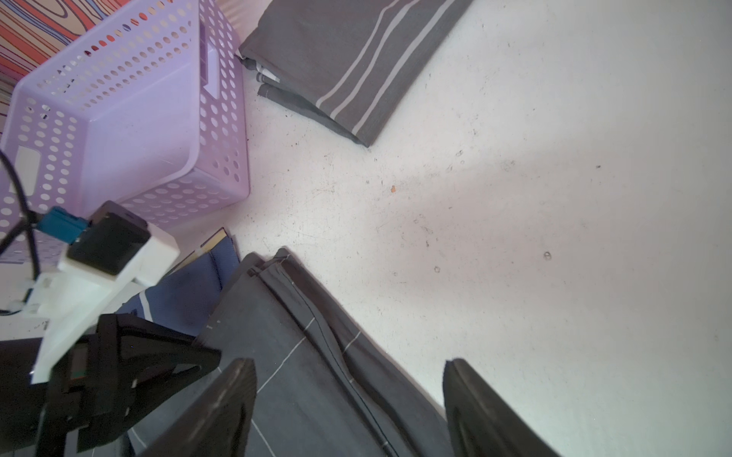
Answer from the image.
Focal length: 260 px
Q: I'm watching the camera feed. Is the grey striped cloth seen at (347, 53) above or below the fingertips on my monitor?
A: above
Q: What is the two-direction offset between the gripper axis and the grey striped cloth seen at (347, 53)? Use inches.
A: left: 0.4 in; up: 4.8 in
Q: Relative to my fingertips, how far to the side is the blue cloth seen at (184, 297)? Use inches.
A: left: 7.5 in
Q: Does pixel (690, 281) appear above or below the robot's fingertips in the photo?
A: above
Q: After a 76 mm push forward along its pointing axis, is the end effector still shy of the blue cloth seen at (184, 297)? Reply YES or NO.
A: YES
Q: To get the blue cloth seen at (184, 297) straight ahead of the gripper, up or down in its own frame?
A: down
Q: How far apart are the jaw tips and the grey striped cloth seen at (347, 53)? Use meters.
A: approximately 0.287 m
